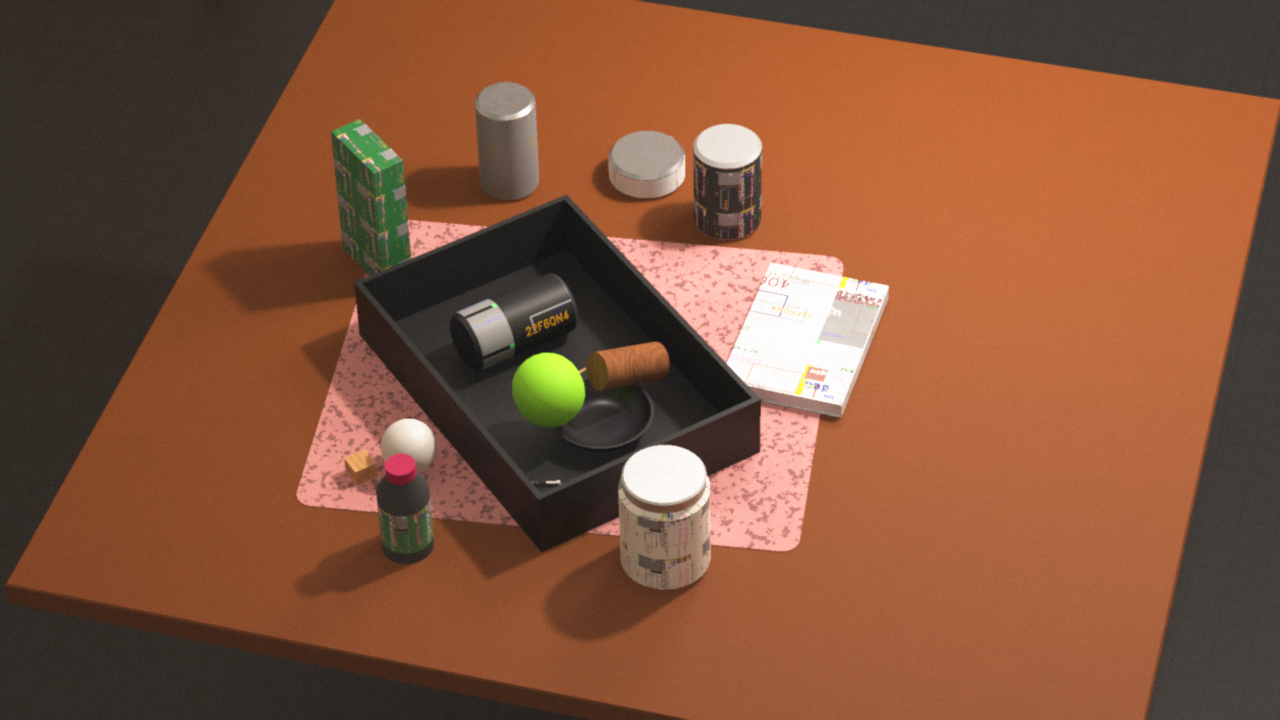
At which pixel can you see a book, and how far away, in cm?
(807, 338), 353.5 cm

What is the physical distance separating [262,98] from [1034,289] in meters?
1.599

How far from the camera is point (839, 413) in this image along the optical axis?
11.383 ft

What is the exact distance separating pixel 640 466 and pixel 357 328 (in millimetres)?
469

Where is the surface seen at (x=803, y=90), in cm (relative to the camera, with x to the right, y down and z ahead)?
(18.8, -31.0, 386.9)

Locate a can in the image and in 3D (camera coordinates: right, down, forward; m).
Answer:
(727, 181), at (0.094, -0.192, 3.618)

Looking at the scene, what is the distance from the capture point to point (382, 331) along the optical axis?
11.508 ft

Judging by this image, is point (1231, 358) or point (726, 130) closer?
point (726, 130)

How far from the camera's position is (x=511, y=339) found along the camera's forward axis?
3501 mm

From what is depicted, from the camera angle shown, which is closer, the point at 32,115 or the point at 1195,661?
the point at 1195,661

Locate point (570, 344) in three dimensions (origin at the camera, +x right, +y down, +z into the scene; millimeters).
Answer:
(-73, -16, 3557)

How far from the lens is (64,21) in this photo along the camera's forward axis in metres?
4.991

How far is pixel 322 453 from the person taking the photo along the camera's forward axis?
344.8 centimetres

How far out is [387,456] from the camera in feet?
11.140

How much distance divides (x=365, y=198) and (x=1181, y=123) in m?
0.943

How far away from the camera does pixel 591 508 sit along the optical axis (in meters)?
3.342

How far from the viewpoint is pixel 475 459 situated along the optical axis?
11.176ft

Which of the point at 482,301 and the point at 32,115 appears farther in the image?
the point at 32,115

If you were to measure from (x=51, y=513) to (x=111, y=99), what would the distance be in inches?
61.52
